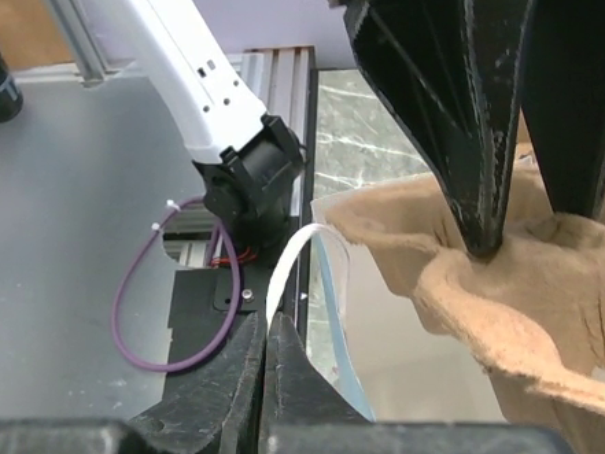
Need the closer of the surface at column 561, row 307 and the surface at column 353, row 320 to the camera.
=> The surface at column 561, row 307
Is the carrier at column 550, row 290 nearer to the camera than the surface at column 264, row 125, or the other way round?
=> The carrier at column 550, row 290
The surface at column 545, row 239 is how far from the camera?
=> ~0.174 m
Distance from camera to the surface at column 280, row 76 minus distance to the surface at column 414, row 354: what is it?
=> ~0.231 m
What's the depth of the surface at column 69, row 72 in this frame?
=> ~0.770 m
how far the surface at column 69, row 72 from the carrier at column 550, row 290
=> ~0.775 m
